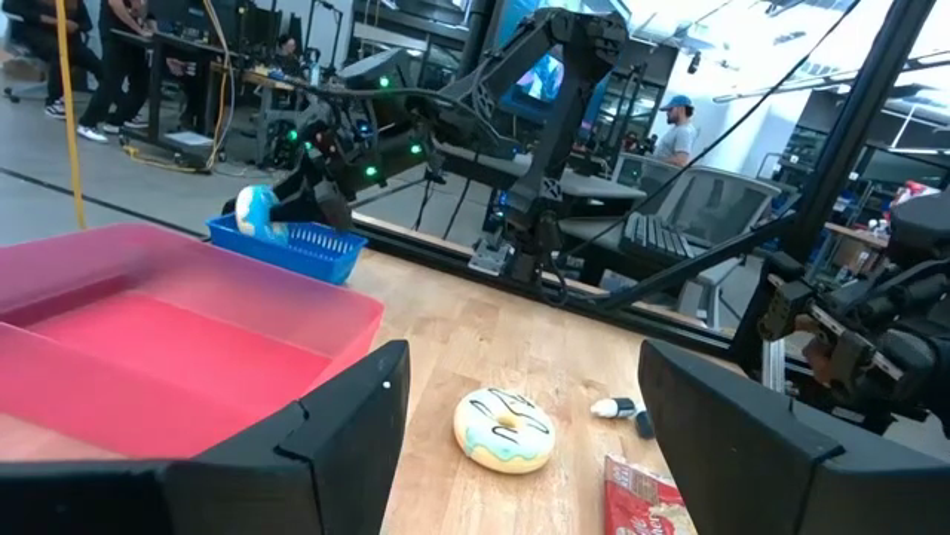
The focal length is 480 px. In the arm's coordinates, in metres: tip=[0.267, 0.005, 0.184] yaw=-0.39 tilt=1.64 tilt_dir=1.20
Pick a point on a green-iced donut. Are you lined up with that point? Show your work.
Green-iced donut: at (505, 428)
Spot straight below the gripper: below the image
Gap right in the image ≈ 0.054 m
Gap up in the image ≈ 0.224 m
Image right, in the arm's axes = (cos(yaw), sin(yaw)) = (cos(-0.39), sin(-0.39)) = (0.925, -0.380)
Image up, in the arm's axes = (-sin(yaw), cos(yaw)) = (0.380, 0.925)
Move = gap right · image right + gap up · image up = 0.054 · (0.925, -0.380) + 0.224 · (0.380, 0.925) = (0.135, 0.187) m
Goal = tip + move = (0.267, 0.005) + (0.135, 0.187) = (0.402, 0.192) m
Length of the move = √(0.135² + 0.187²) = 0.231 m
Lined up (within 0.02 m)? 0.231 ≥ 0.02, so no
